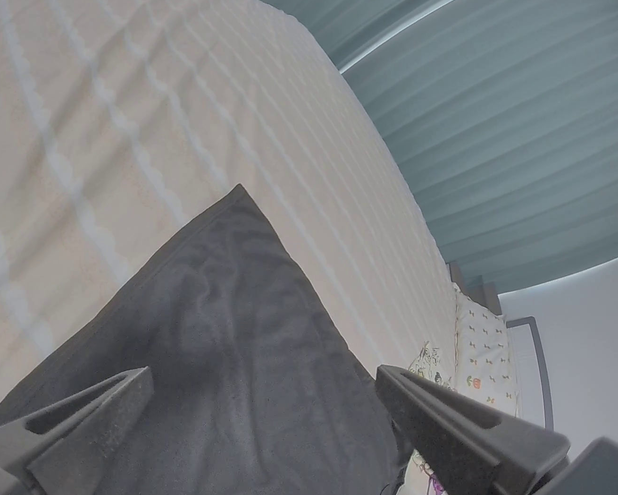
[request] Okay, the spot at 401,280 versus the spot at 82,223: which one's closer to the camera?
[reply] the spot at 82,223
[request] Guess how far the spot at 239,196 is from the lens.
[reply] ~10.7 in
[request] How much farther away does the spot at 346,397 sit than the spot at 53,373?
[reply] ~8.9 in
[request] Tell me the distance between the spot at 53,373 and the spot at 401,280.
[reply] ~26.7 in
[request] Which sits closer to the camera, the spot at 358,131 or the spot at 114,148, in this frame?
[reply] the spot at 114,148
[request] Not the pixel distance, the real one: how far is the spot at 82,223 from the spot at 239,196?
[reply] ~6.6 in
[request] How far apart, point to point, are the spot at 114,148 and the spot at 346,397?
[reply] ~16.1 in
